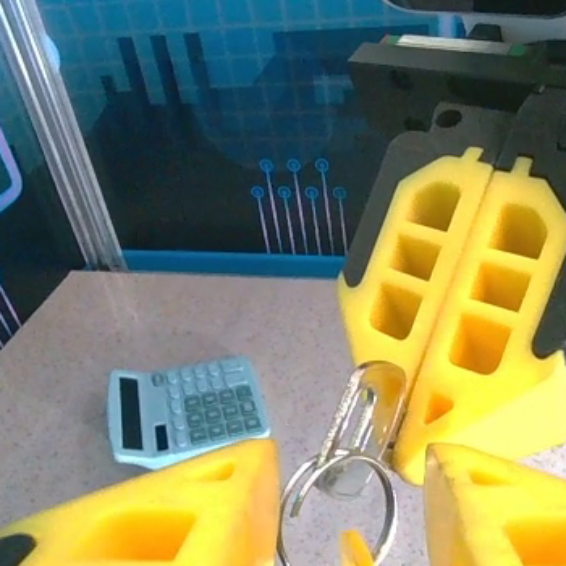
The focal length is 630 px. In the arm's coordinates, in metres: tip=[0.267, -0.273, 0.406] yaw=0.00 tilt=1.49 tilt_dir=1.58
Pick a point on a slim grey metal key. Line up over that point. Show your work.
Slim grey metal key: pixel (369, 405)
Going straight down, the gripper lands: below the picture
Gap right in the picture ≈ 0.003 m
Gap up in the picture ≈ 0.020 m
Picture right, in the arm's axes = (cos(yaw), sin(yaw)) = (cos(0.00), sin(0.00)) = (1.000, 0.000)
Picture up, in the arm's axes = (-sin(yaw), cos(yaw)) = (0.000, 1.000)
Move = gap right * picture right + gap up * picture up = 0.003 * (1.000, 0.000) + 0.020 * (0.000, 1.000) = (0.003, 0.020) m
Goal = tip + move = (0.267, -0.273) + (0.003, 0.020) = (0.270, -0.253) m
Distance to move = sqrt(0.003^2 + 0.020^2) = 0.02022 m
Lined up before the move (within 0.02 m)? 0.02022 >= 0.02, so no
